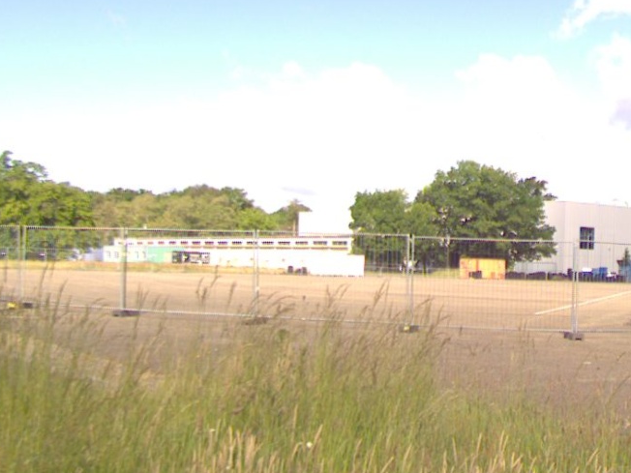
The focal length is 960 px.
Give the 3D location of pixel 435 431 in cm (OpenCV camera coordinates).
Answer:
(80, 123, 621)

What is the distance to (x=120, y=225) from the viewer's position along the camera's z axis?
23.0m

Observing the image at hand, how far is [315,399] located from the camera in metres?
5.33

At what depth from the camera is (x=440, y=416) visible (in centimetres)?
682

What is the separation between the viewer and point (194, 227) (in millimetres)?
22099

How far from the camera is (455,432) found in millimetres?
6359

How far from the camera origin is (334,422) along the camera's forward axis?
5.09m

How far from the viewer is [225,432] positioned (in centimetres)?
554

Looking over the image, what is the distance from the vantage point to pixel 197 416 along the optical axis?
482 centimetres

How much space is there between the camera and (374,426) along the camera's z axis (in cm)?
550
